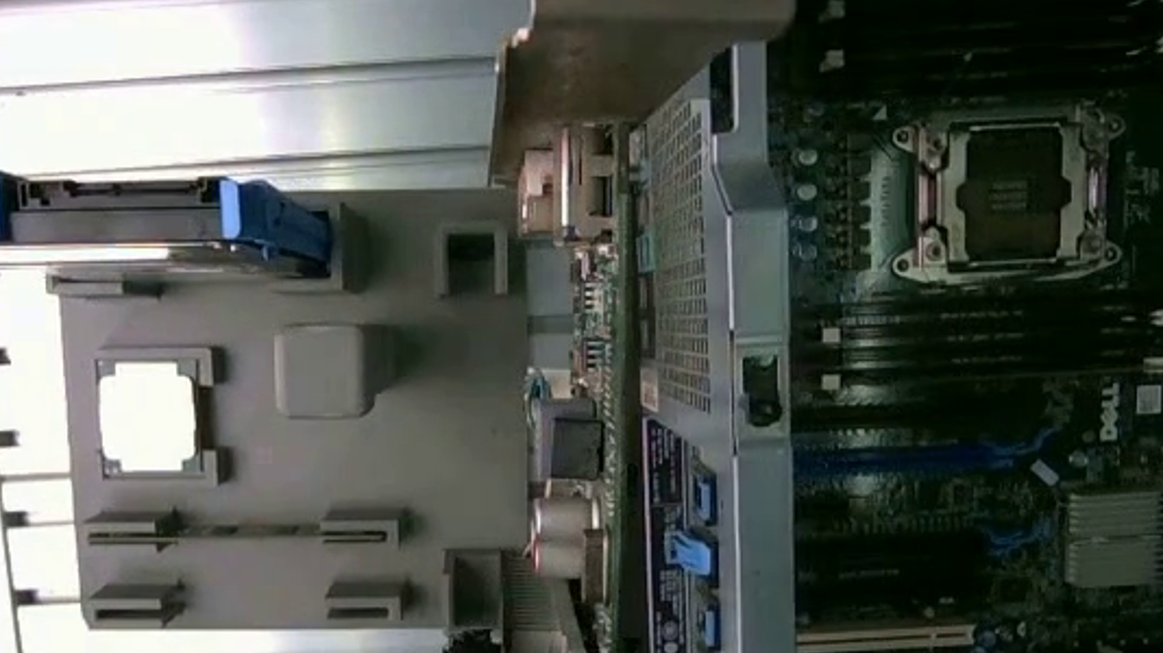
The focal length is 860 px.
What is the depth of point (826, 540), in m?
0.400
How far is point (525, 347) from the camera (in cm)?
40.3
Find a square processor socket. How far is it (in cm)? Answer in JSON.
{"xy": [1009, 188], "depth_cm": 37.7}
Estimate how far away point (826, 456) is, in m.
0.393
